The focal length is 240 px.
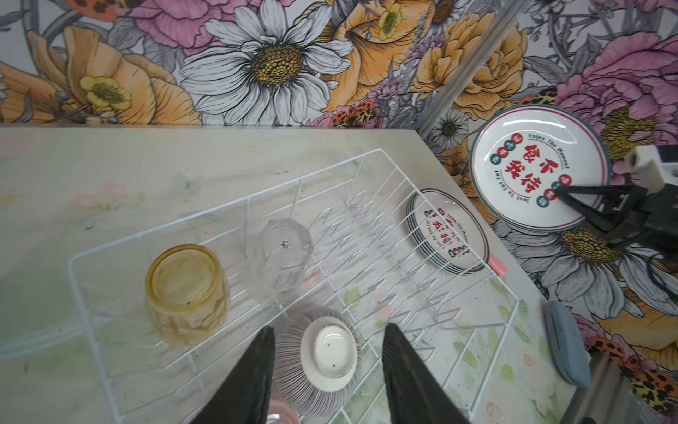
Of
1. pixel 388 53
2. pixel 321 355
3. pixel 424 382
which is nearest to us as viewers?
pixel 424 382

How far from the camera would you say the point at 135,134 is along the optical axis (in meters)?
0.415

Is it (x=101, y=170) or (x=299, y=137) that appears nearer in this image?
(x=101, y=170)

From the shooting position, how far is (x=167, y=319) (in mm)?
213

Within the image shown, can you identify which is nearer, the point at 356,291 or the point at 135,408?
the point at 135,408

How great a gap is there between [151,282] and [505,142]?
1.748 feet

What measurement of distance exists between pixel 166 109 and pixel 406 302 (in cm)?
55.8

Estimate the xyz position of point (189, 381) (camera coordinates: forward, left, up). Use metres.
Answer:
(0.264, 0.156, -0.184)

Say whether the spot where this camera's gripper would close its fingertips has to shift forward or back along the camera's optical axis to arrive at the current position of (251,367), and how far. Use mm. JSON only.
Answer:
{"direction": "back", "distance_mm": 22}

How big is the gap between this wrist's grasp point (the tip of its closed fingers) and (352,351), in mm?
207

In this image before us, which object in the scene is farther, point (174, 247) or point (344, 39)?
point (344, 39)

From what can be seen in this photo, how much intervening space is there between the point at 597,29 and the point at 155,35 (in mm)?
846

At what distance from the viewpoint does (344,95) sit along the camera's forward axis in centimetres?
61.0

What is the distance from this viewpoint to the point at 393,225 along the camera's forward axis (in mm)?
524

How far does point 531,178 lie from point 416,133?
0.457m

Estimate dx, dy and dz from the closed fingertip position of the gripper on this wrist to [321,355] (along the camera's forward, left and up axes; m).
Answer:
(0.163, 0.009, -0.102)

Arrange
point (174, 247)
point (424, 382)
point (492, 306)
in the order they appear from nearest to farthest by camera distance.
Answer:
1. point (424, 382)
2. point (174, 247)
3. point (492, 306)

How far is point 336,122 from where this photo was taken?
0.673 m

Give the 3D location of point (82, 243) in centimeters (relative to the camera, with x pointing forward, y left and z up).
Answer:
(30.0, 31.3, -4.7)

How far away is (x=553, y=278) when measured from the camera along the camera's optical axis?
24.44 inches

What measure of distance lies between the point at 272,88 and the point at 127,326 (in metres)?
0.445

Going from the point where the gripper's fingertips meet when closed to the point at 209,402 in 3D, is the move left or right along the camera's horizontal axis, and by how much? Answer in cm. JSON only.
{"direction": "left", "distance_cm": 3.0}

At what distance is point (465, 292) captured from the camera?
0.496m

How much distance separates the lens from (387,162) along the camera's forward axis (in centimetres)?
65.4

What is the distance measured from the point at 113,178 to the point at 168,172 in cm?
7.0

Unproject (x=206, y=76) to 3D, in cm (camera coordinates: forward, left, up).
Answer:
(43.5, 22.7, 21.7)

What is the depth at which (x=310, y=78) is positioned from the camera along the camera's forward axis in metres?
0.529
